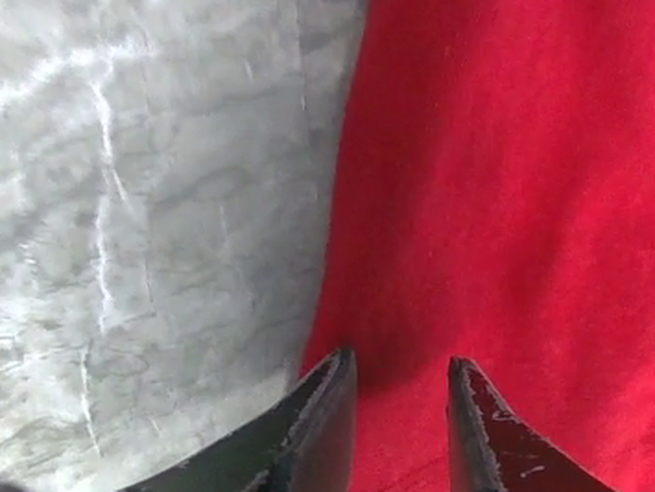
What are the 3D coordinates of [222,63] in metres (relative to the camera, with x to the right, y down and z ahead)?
(-0.017, -0.031, 0.128)

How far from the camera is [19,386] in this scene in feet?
0.464

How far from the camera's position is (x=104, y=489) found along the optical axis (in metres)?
0.159

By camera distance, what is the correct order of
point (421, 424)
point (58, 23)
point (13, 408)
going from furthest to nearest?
point (421, 424) > point (13, 408) > point (58, 23)

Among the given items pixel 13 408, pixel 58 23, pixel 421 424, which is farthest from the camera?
pixel 421 424

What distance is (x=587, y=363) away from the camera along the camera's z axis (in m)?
0.191

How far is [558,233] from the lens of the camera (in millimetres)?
168

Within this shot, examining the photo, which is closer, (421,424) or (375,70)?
(375,70)

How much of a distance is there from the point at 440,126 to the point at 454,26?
1.9cm

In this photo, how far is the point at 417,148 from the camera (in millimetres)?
144

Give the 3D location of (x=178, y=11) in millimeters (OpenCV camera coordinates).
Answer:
(-23, -37, 122)

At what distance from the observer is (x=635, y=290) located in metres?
0.185

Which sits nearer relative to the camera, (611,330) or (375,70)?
(375,70)

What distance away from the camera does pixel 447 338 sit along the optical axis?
167 mm

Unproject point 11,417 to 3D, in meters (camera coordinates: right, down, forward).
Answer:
(-0.059, 0.033, 0.144)

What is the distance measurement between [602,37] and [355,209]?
0.211 ft

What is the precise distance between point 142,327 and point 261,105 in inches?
1.91

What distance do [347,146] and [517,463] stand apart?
0.075 m

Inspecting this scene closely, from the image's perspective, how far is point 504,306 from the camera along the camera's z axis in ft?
0.571

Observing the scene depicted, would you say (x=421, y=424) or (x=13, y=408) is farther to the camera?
(x=421, y=424)

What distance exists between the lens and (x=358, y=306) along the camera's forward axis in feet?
0.515

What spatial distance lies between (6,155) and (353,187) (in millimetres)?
60

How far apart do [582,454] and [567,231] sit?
0.255 feet
